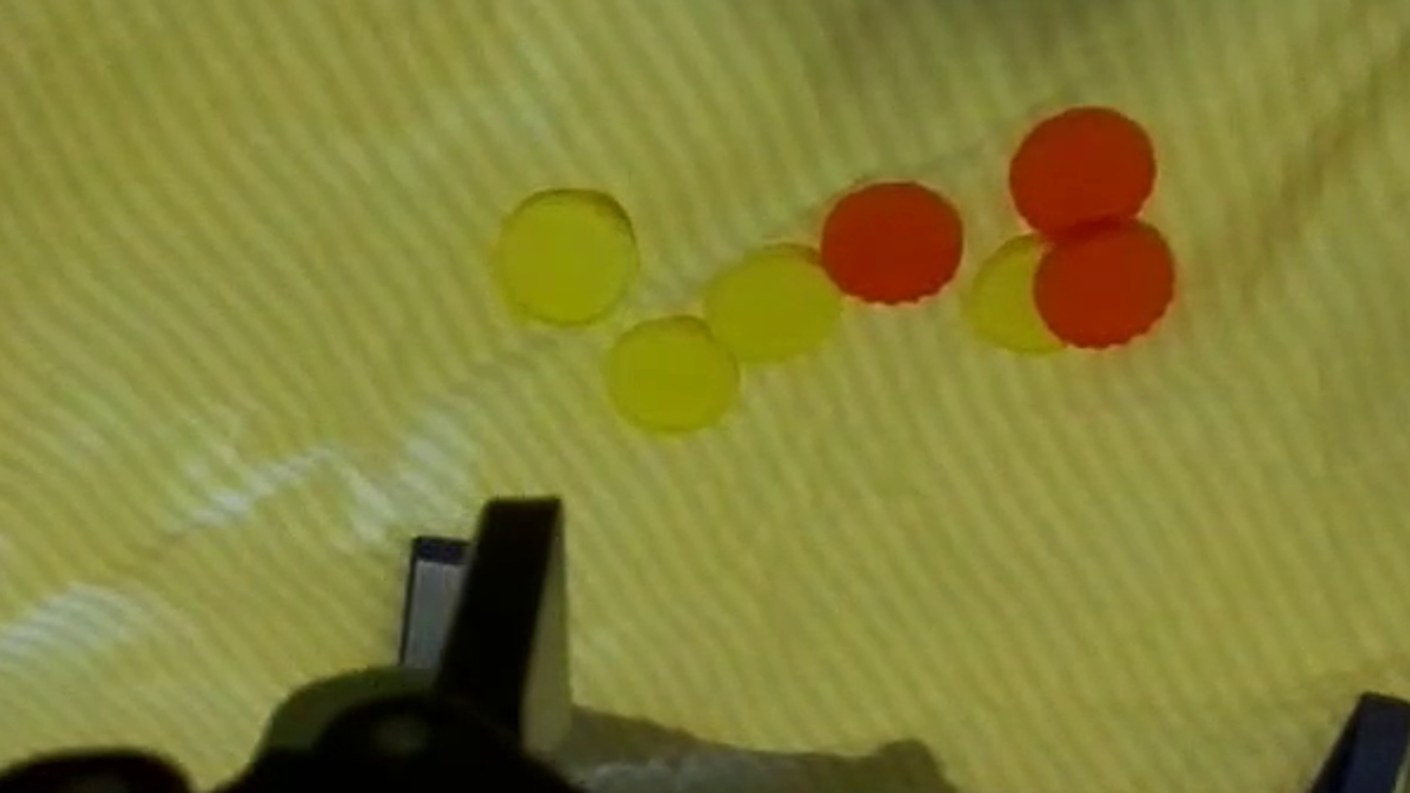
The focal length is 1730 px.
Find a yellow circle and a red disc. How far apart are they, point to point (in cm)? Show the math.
Yellow circle: pixel (568, 257), depth: about 39.3 cm
Red disc: pixel (1107, 281), depth: about 39.2 cm
Offset in the image plane: about 12.3 cm
Depth offset = 39.3 - 39.2 = 0.1 cm
Distance = sqrt(offset in the image plane^2 + depth offset^2) = sqrt(12.3^2 + 0.1^2) = 12.3 cm
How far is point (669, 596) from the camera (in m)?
0.451
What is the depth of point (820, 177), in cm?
38.3
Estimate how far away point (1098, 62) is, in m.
0.365
